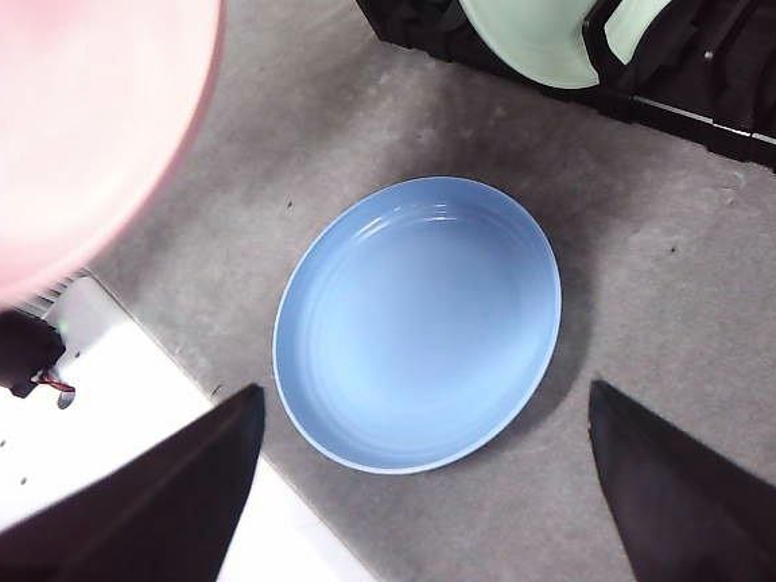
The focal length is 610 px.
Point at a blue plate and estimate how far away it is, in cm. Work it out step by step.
Location: (418, 319)
Edge pixels: (305, 437), (528, 214)
Span in the image = √((528 − 305)² + (437 − 214)²) = 315 px
Physical span ≈ 19.5 cm
Distance = focal length × physical span / span in the image = 610 × 19.5 / 315 = 37.8 cm
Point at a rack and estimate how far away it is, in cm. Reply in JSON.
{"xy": [734, 70], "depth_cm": 36.9}
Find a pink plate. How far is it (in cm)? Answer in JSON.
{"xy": [104, 35], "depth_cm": 24.6}
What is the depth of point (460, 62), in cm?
49.9
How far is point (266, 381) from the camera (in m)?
0.436
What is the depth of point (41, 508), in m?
0.465
